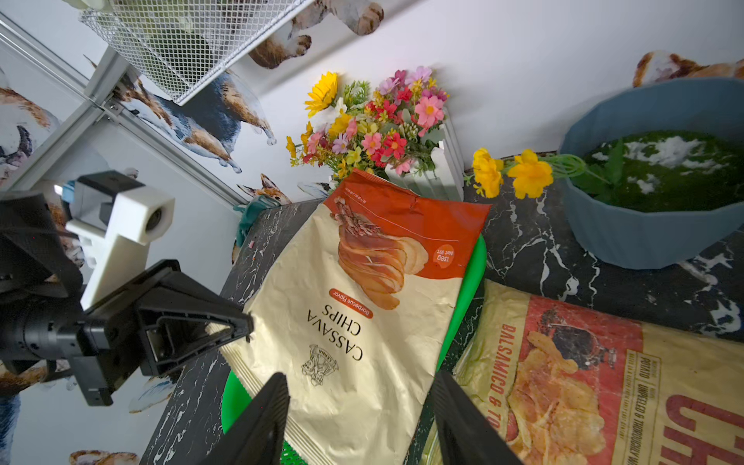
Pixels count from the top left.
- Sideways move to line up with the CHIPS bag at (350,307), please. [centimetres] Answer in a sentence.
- With respect to the gripper tips, the lateral displacement of the CHIPS bag at (350,307) is 1.3 cm to the left.
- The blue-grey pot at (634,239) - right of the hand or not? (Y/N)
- Y
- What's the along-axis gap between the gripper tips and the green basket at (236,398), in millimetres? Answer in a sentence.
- The forward distance from the fingertips along the gripper's axis to the green basket at (236,398) is 179 mm.
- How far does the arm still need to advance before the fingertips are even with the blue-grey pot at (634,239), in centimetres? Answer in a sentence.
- To be level with the blue-grey pot at (634,239), the gripper must still advance 14.0 cm.
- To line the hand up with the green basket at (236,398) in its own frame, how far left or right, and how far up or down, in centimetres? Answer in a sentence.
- It's 18.5 cm to the left and 28.2 cm down in the gripper's frame.
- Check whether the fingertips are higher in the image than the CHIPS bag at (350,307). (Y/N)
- N.
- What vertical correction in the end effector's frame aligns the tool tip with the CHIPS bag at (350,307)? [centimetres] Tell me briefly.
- It's 9.5 cm down in the gripper's frame.
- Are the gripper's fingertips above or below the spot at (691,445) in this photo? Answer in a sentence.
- In the photo, the gripper's fingertips are above the spot at (691,445).
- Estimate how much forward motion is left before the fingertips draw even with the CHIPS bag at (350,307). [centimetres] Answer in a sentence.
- The axial distance from the jaws to the CHIPS bag at (350,307) is 14.9 cm.
